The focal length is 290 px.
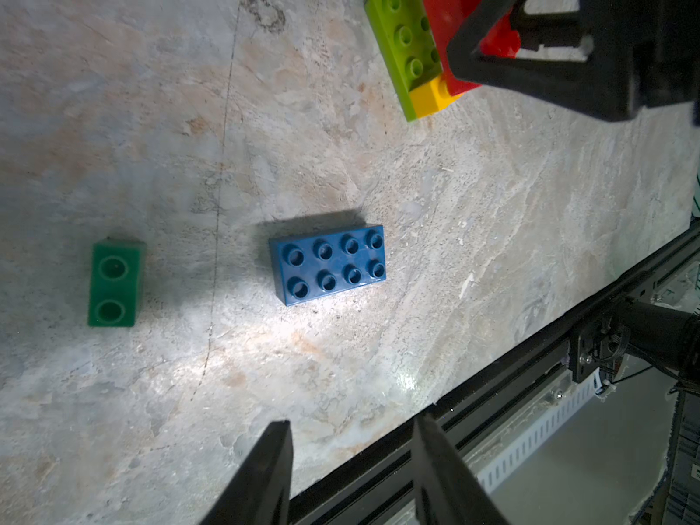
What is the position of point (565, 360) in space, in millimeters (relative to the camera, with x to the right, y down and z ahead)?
(248, 106, 336)

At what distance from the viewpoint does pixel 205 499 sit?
16.5 centimetres

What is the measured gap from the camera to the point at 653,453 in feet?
1.824

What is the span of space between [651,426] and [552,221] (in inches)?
20.92

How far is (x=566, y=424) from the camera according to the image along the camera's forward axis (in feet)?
1.177

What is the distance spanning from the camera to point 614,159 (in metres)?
0.319

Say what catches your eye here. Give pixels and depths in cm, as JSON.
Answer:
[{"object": "yellow brick", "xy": [429, 98], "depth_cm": 16.7}, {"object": "dark green brick", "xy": [113, 284], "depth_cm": 11.6}]

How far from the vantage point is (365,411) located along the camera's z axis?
0.211 m

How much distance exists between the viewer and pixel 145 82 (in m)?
0.126

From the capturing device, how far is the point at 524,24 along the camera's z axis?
0.144 metres

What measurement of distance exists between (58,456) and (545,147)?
373 mm

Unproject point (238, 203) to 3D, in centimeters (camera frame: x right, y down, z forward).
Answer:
(-5.7, -2.8, 15.0)

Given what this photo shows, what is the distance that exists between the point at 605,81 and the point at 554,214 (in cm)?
21.4

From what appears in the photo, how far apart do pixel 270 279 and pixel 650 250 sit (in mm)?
519

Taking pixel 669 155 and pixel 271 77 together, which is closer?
pixel 271 77

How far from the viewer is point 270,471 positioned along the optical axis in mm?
71

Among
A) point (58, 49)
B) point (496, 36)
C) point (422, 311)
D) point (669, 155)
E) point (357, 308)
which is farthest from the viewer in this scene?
point (669, 155)

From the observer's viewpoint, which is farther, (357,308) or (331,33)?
(357,308)
